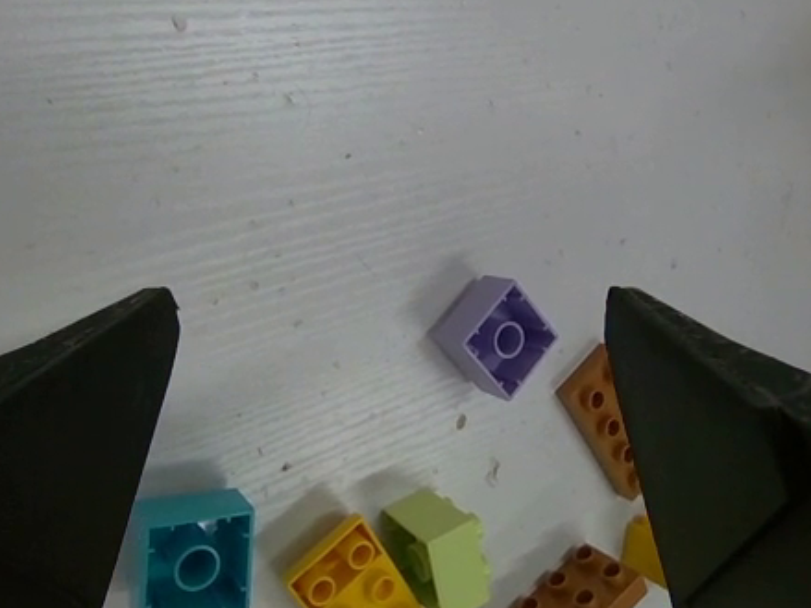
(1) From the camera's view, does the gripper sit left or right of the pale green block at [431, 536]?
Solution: Left.
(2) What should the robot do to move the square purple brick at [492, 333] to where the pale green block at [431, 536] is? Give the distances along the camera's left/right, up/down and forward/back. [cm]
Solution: Left 2.2 centimetres; down 6.4 centimetres; back 1.8 centimetres.
